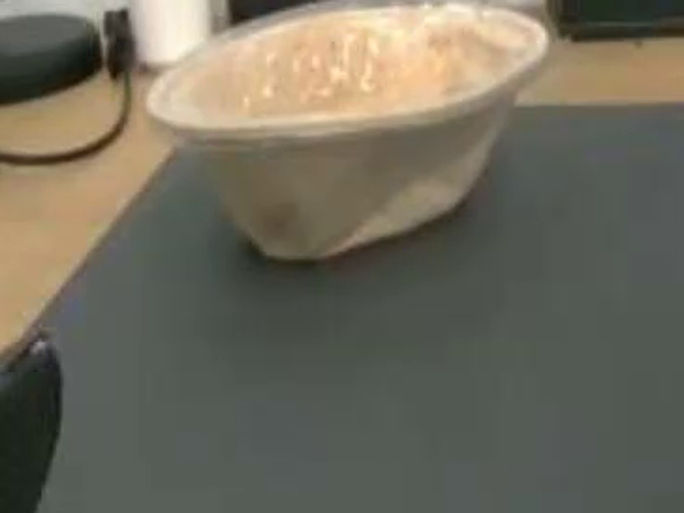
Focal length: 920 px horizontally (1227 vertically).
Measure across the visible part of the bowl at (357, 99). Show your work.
Physical span ≈ 12.9 cm
Edges: (327, 5), (401, 234)
Span in pixels = √((401 − 327)² + (234 − 5)²) = 241 px
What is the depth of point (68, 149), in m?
0.598
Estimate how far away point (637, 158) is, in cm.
51.2
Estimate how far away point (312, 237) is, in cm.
41.8
